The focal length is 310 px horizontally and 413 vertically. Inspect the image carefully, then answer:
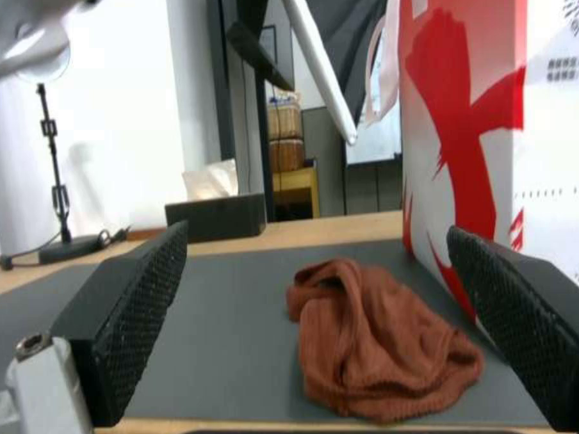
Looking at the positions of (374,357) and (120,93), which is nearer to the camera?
(374,357)

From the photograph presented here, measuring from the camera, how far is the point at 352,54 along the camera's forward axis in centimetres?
107.1

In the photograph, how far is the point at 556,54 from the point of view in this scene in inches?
9.08

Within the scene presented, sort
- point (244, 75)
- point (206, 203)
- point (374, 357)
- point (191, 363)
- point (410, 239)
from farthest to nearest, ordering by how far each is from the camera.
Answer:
point (244, 75), point (206, 203), point (410, 239), point (191, 363), point (374, 357)

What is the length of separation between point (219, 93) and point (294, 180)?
142.1cm

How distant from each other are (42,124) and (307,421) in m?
0.942

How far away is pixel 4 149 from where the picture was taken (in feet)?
3.626

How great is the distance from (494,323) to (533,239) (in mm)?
199

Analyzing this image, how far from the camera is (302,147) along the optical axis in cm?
254.1

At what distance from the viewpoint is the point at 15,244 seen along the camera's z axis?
114.6 cm

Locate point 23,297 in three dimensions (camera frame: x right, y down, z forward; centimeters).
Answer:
(-47.7, 10.9, 55.8)

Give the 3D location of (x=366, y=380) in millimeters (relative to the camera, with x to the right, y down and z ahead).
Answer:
(57, 91, 230)

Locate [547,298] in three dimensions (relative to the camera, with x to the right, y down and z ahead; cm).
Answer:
(6.7, 1.6, 8.0)

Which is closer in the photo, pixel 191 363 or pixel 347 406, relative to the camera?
pixel 347 406

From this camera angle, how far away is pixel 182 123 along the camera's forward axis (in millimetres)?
984

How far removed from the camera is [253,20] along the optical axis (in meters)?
1.037

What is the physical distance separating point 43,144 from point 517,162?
1.337m

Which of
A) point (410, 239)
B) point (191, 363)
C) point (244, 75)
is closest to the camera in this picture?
point (191, 363)

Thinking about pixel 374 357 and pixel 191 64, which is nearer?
pixel 374 357

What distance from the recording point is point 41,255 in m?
0.776

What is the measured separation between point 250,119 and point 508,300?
122.2 centimetres

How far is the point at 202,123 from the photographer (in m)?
1.092

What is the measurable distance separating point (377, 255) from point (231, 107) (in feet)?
2.257
